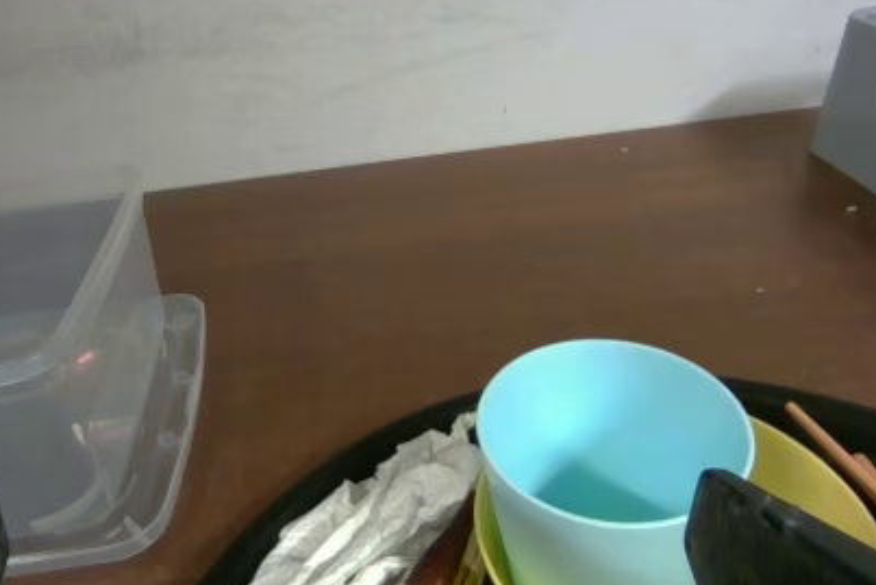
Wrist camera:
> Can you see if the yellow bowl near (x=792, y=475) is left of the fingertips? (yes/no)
no
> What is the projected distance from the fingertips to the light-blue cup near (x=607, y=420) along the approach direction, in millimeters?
About 126 mm, forward only.
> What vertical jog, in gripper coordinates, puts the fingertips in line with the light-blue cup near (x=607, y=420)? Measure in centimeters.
It's 8.5 cm down.
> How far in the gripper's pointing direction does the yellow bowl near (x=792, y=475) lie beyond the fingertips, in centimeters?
Estimated 11.0 cm.
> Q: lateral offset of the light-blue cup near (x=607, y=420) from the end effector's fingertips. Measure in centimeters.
About 8.8 cm to the right.
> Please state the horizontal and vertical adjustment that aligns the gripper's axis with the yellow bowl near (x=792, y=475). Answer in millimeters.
Move the gripper 147 mm to the right and 95 mm down.
